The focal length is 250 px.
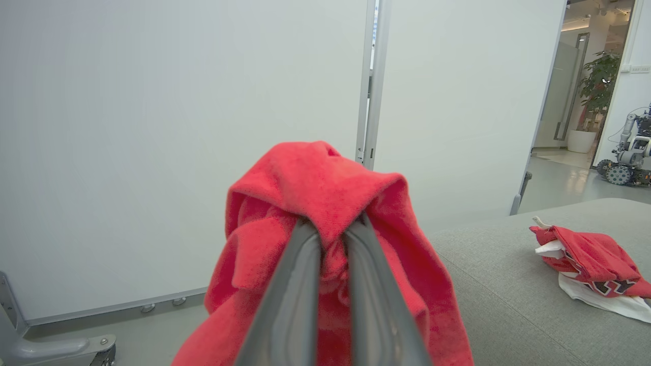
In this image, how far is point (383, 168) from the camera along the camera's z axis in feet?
2.961

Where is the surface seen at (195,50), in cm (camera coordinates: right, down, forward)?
(-31.1, -29.8, 57.9)

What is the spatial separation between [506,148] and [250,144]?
1168mm

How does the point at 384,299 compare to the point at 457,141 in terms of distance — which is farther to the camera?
the point at 457,141

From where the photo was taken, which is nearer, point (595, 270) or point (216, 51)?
point (595, 270)

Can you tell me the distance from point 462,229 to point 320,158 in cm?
66.8

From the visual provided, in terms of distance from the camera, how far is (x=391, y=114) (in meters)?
0.864

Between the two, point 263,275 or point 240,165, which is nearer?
point 263,275

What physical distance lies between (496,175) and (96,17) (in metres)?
1.518

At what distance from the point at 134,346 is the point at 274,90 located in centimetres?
79.2

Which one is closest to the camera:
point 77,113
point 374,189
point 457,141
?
point 374,189

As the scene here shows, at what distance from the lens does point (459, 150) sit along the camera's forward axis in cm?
104.2

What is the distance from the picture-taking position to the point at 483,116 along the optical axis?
1046 mm

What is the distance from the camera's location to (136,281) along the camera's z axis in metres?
0.680

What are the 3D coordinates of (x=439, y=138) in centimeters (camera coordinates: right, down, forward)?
(44.3, -14.7, 98.0)

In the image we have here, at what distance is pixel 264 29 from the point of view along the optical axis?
62.8cm

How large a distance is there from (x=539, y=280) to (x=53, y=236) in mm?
1067

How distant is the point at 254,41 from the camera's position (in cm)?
62.7

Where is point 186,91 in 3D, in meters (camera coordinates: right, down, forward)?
(-0.341, -0.206, 0.598)

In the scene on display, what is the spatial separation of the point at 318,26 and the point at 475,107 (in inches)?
28.52

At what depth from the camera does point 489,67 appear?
98.1 centimetres

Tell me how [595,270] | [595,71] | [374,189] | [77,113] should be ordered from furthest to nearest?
[595,71] → [77,113] → [595,270] → [374,189]

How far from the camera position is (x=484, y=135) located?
3.541 feet
